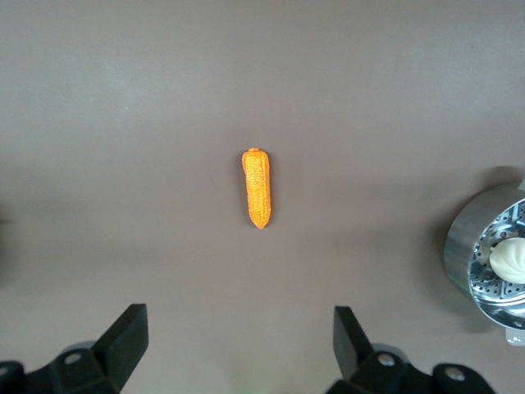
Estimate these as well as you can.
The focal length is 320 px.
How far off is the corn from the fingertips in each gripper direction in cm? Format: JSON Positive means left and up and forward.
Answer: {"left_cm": 0, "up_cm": 7, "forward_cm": 35}
